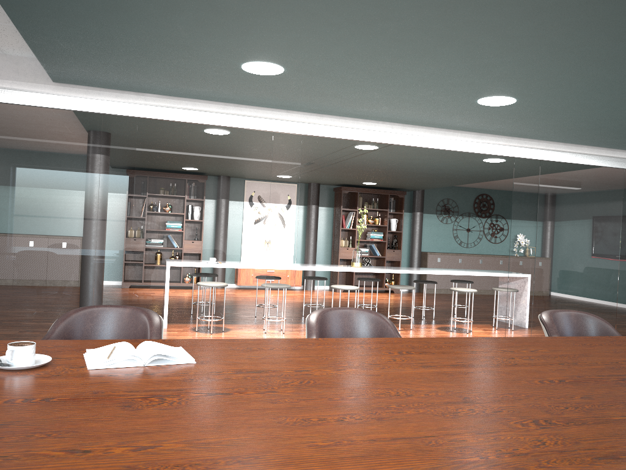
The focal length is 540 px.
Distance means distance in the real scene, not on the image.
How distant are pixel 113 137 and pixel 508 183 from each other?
820 cm

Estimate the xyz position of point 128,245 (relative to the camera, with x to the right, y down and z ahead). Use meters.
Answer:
(-1.36, 0.07, 4.01)

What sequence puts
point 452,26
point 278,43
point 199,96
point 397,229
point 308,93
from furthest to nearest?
point 397,229
point 199,96
point 308,93
point 278,43
point 452,26

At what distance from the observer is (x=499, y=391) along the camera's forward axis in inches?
55.5

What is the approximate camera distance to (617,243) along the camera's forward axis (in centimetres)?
532

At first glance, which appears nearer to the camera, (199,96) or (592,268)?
(199,96)

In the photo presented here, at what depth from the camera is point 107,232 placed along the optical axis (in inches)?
156

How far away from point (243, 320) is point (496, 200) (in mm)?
8814

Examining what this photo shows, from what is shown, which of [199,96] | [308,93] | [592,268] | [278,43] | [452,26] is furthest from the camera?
[592,268]

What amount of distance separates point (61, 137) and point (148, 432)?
3391 millimetres

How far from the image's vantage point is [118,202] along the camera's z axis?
398 cm

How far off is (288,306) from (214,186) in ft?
3.68

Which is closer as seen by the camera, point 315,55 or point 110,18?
point 110,18

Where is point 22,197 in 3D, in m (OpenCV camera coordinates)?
(-2.03, -0.26, 3.80)

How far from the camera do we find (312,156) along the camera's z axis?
675 cm

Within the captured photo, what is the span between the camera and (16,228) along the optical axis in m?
3.79

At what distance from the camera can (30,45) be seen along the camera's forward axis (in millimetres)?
2962

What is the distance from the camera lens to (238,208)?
424 centimetres

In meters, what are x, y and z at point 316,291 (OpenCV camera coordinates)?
(0.06, 1.05, 10.11)

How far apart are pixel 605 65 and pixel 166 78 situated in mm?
2543

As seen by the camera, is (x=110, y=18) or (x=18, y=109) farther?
(x=18, y=109)

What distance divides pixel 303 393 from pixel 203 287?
117 inches

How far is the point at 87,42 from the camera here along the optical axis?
113 inches
